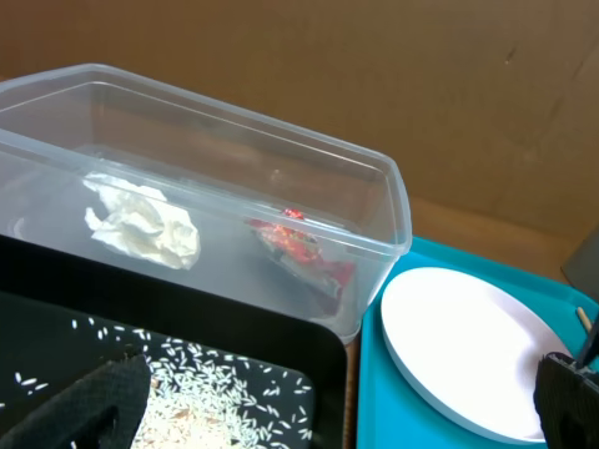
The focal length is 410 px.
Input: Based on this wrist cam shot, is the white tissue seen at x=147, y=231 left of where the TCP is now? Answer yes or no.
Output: yes
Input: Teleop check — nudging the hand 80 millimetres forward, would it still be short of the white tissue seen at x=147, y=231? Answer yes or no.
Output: yes
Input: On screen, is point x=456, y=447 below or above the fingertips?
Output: below
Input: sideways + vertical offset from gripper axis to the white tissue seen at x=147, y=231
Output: 132 millimetres left and 51 millimetres down
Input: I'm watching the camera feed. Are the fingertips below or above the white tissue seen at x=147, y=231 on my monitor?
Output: below
